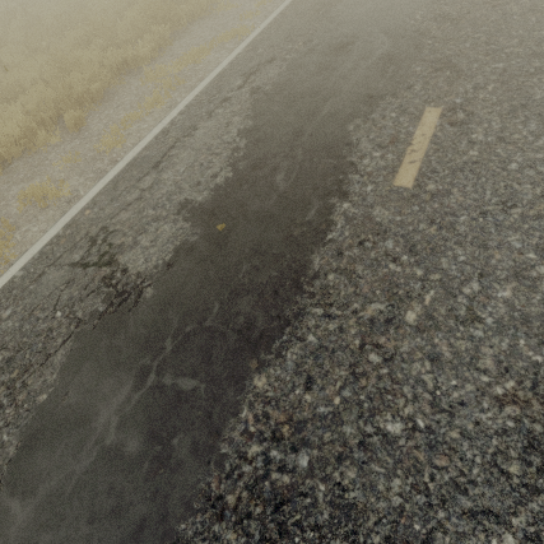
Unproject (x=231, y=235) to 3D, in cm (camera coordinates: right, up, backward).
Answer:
(-43, 38, -413)

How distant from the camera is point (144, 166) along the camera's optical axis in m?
5.29

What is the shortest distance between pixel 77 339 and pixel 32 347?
45 centimetres

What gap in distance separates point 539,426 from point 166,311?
9.06 ft

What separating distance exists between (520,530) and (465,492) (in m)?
0.28

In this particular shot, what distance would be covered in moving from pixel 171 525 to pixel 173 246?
2.49 metres

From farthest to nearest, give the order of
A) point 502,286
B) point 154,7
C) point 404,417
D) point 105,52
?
point 154,7 → point 105,52 → point 502,286 → point 404,417

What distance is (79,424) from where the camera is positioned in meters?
2.99

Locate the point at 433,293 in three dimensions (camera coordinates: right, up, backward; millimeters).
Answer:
(1250, -164, -3435)

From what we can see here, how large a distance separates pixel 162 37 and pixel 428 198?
7.26 meters

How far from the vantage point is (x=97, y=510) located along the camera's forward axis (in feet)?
8.55

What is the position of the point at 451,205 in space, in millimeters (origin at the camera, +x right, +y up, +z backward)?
(1634, 624, -4032)

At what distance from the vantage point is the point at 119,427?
2950 mm

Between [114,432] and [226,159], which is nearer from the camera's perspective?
[114,432]

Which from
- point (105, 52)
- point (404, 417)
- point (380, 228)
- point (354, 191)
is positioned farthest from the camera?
point (105, 52)

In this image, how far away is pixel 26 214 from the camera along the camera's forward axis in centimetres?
524

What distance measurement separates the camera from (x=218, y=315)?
351cm

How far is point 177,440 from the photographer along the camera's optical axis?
2.85 metres

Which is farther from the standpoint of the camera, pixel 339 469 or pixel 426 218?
pixel 426 218

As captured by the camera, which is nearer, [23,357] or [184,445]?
[184,445]

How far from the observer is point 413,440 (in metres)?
2.75

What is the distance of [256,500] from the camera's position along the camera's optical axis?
8.46ft

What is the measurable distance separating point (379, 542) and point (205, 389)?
1416 millimetres
